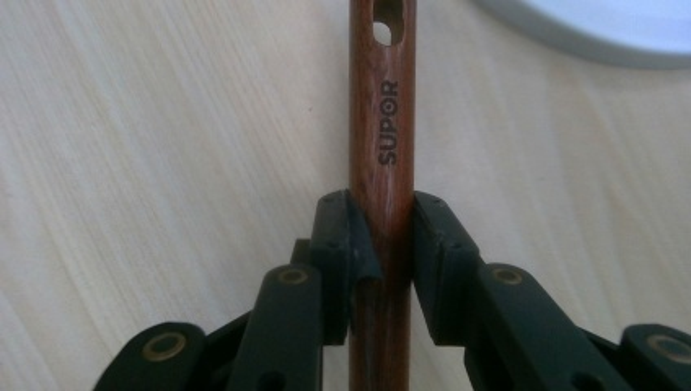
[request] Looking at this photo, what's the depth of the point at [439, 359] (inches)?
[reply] approximately 4.9 in
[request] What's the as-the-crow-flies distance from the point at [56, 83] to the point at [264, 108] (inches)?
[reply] approximately 2.7 in
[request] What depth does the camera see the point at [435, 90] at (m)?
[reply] approximately 0.121 m
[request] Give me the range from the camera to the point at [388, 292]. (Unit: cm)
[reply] approximately 8.3 cm
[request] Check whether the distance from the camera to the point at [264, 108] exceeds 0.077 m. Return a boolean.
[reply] true
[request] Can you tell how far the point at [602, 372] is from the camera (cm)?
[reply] approximately 4.6 cm
